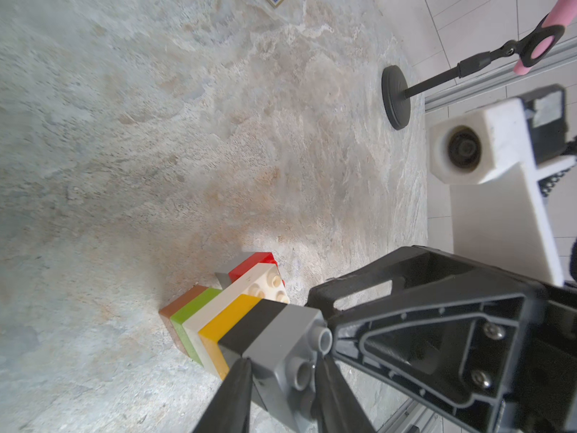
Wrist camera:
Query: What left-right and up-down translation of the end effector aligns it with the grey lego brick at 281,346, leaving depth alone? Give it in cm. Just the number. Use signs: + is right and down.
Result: [-0.1, -1.0]
